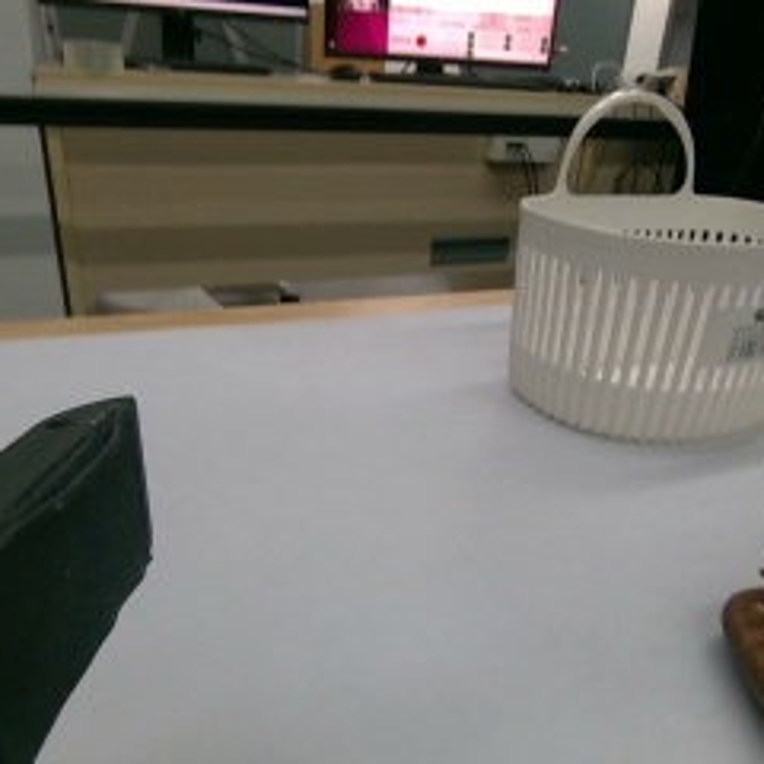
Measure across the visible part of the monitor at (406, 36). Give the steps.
True size: about 60.9 cm
Opposite edges: (326, 36), (552, 36)
Apparent size = 552 - 326 = 226 px
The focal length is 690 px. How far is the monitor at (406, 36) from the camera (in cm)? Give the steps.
Distance from the camera = focal length * true size / apparent size = 690 * 60.9 / 226 = 185.9 cm
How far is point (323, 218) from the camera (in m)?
1.523
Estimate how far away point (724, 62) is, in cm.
138.9
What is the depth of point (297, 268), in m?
1.557
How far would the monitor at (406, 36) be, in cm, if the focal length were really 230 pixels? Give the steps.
Distance from the camera = focal length * true size / apparent size = 230 * 60.9 / 226 = 62.0 cm
